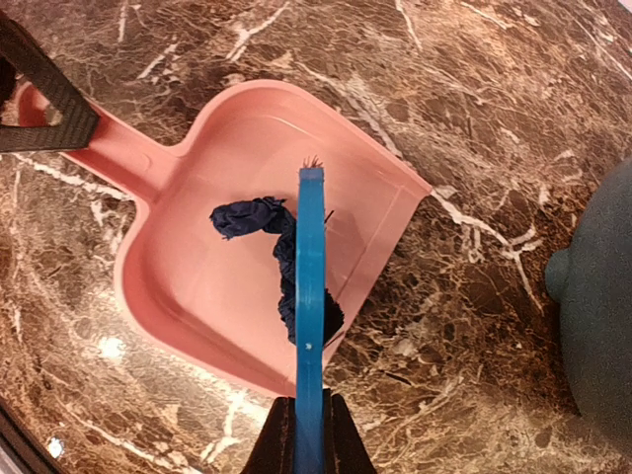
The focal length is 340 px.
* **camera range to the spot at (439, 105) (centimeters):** 19.9
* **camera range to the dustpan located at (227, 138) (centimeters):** 16.0
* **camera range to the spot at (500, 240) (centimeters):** 18.7
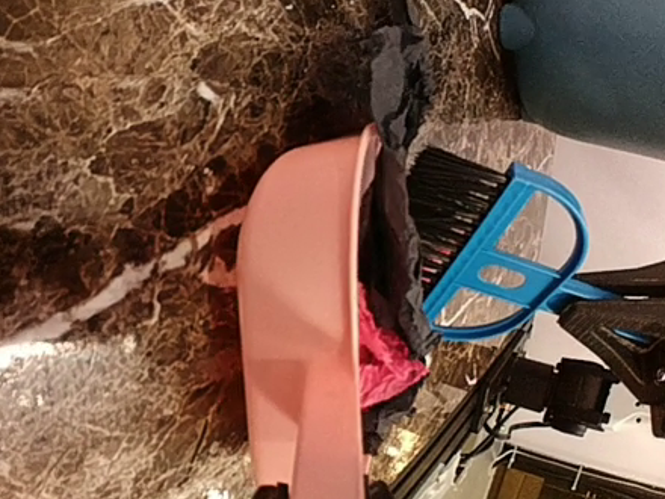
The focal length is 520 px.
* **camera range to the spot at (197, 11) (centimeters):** 12.5
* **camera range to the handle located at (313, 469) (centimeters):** 9.0
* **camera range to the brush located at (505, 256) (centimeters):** 19.8
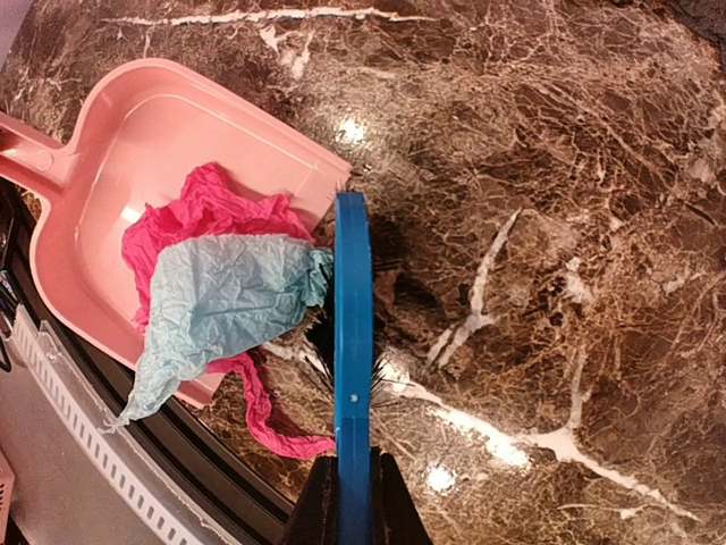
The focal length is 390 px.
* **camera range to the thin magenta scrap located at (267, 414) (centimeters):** 18.2
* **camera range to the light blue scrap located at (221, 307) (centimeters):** 13.7
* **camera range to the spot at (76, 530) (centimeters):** 26.7
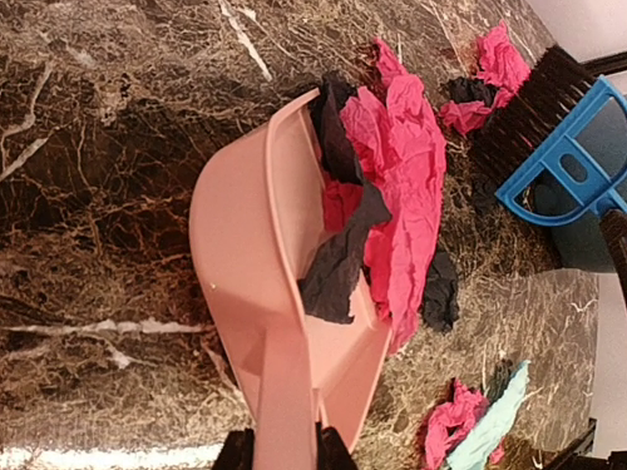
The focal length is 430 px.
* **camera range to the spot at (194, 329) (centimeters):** 18.1
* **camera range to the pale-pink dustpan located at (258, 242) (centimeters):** 12.0
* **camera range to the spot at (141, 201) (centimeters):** 17.0
